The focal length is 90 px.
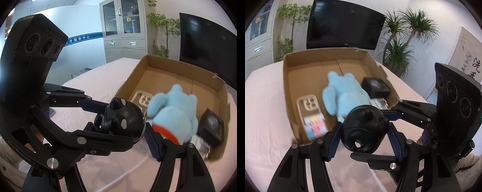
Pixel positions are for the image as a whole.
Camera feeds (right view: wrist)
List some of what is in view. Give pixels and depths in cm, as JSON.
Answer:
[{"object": "beige phone case", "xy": [308, 104], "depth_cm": 28.2}]

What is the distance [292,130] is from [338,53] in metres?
0.41

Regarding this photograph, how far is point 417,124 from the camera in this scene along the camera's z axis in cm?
12.7

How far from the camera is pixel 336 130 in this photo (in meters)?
0.10

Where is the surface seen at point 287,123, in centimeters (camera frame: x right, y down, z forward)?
(-27.4, 8.9, 24.1)

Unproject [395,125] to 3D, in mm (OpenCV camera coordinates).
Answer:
(144, 117, 376)

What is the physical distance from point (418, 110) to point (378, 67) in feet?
1.24

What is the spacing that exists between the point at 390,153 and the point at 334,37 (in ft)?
4.34

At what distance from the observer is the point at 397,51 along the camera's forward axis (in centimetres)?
132.4

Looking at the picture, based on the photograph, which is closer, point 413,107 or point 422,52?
point 413,107

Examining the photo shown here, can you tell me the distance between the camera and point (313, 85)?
32.3cm

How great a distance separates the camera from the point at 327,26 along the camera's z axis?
31.24 inches

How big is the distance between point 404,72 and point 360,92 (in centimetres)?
172.2

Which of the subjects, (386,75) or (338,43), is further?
(338,43)

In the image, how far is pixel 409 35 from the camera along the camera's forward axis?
51.27 inches

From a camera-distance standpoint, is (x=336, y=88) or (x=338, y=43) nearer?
(x=336, y=88)

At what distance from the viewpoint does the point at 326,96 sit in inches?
9.90

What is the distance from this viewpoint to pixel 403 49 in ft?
4.39
